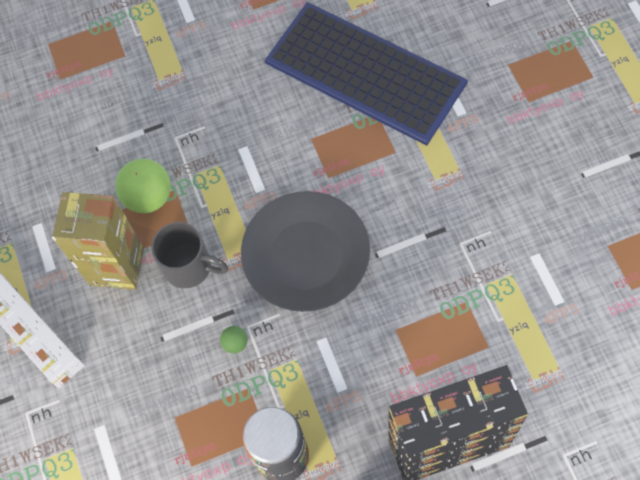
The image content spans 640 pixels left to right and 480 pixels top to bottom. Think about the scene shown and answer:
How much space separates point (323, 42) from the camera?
1.648 m

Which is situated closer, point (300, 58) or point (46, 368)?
point (46, 368)

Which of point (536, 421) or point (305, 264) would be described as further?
point (305, 264)

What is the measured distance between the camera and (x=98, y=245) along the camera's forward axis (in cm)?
136.2

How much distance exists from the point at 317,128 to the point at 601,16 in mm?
499

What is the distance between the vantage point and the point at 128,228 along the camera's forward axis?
145.5cm

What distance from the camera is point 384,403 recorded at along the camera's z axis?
4.707ft

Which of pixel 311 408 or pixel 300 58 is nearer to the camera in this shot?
pixel 311 408

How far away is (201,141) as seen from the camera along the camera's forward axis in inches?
63.44

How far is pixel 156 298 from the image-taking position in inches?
59.64

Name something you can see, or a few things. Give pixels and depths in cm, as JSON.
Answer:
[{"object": "jar", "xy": [276, 444], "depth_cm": 126.9}, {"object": "keyboard", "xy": [367, 73], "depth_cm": 162.2}]

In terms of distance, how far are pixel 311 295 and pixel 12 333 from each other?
1.419ft

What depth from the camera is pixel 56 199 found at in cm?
158.7

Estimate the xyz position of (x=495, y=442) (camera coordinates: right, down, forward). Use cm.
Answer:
(22.7, 26.2, 132.1)

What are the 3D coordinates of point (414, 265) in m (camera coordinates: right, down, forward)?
(0.140, 0.038, 1.511)

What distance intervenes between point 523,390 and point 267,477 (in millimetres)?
376

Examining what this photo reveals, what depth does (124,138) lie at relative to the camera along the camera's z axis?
1.622 metres

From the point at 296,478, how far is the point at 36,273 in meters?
0.504
